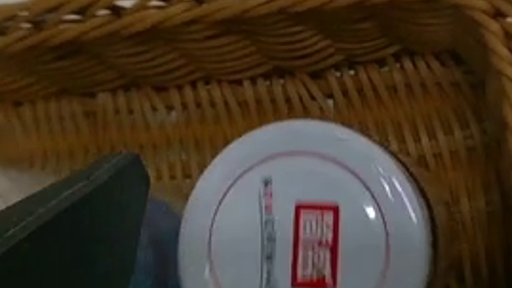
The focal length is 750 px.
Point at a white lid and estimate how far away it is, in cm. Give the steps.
Pixel: (305, 248)
Edges: (179, 253), (431, 253)
Apparent size = 431 - 179 = 252 px
Actual size ~ 6.1 cm
Distance = focal length * actual size / apparent size = 750 * 6.1 / 252 = 18.2 cm
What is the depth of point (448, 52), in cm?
27.2
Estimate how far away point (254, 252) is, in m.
0.178
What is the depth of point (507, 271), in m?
0.256
